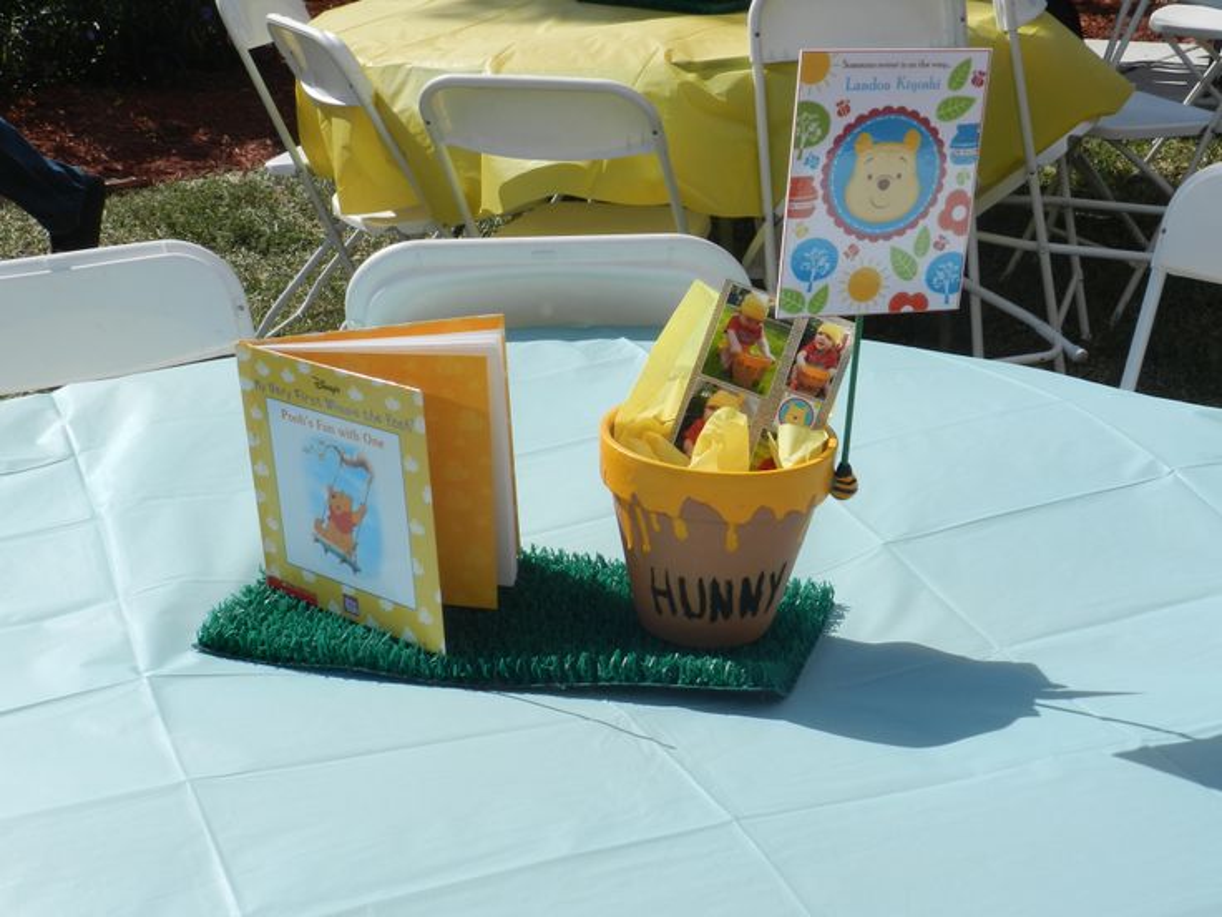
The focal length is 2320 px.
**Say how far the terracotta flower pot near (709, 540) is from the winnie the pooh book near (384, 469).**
0.22 m

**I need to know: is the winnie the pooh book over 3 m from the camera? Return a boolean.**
False

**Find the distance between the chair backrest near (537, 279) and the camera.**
2.17 m

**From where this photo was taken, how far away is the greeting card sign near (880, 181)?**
1.53 m

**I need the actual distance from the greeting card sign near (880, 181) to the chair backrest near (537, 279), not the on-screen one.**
0.69 m

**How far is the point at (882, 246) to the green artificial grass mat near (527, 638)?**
0.36 m

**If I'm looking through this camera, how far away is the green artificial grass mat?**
1.59 m

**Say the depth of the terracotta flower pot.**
1.54 m

